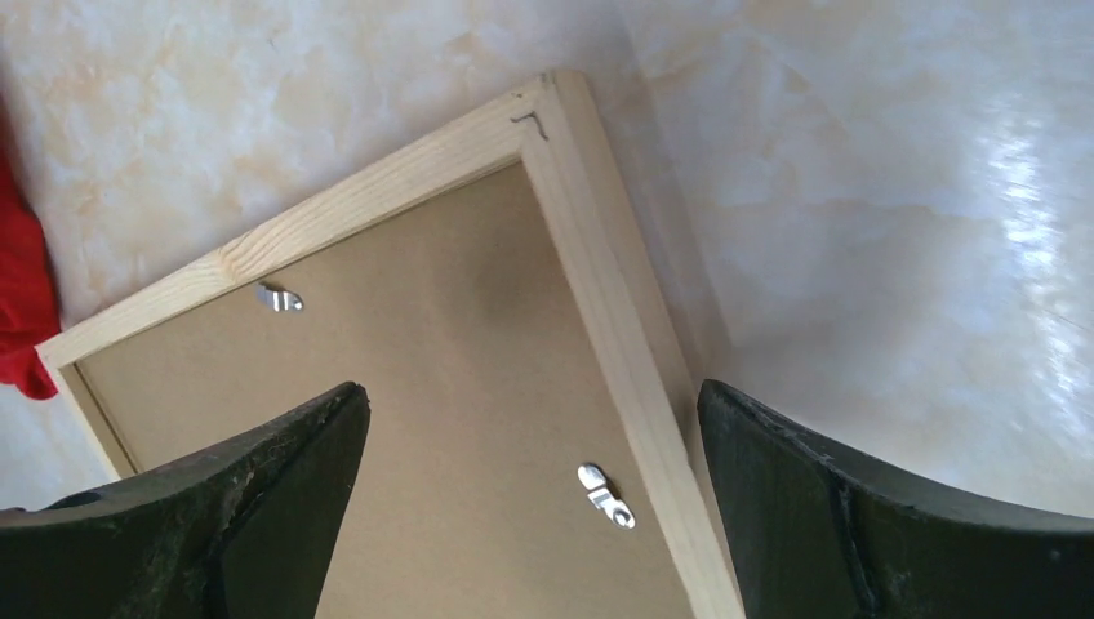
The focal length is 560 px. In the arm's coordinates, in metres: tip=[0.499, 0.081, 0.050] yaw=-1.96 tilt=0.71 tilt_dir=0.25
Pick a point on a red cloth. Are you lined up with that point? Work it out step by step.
Red cloth: at (29, 297)
Going straight down, the gripper lands at: (564, 363)
Error right in the picture ~ -0.313 m
Error up in the picture ~ -0.022 m, ignoring height (the point only appears above the landing spot because of the viewpoint)
Picture right, in the arm's axes = (cos(yaw), sin(yaw)) = (cos(-1.96), sin(-1.96)) = (-0.379, -0.925)
Picture up, in the arm's axes = (-sin(yaw), cos(yaw)) = (0.925, -0.379)
Move = error right * picture right + error up * picture up = -0.313 * (-0.379, -0.925) + (-0.022) * (0.925, -0.379) = (0.098, 0.298) m
Target = tip + move = (0.499, 0.081) + (0.098, 0.298) = (0.597, 0.379) m
Length of the move = sqrt(0.098**2 + 0.298**2) = 0.314 m
Lined up (within 0.02 m)? 0.314 >= 0.02, so no
